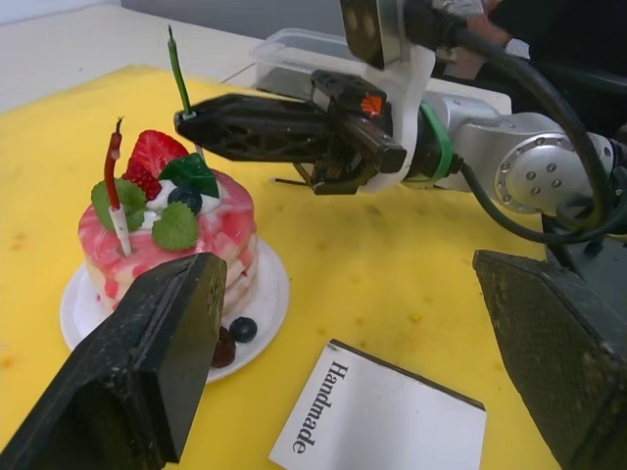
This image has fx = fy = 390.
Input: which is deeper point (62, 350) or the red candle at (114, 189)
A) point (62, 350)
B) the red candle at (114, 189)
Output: A
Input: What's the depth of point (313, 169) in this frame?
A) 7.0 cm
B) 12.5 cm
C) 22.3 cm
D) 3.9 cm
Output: C
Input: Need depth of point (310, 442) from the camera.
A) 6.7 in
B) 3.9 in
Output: A
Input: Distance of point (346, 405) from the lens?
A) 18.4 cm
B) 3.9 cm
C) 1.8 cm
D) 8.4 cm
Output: A
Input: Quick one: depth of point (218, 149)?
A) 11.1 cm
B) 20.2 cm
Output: B
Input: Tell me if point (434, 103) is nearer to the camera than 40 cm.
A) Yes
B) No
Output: A
